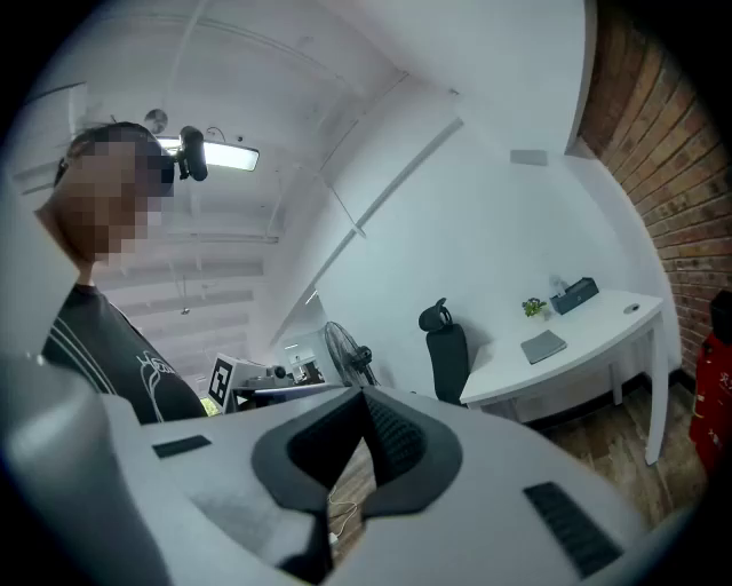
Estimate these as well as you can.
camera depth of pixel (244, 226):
2.12 m
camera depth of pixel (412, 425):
0.07 m
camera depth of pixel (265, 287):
3.34 m
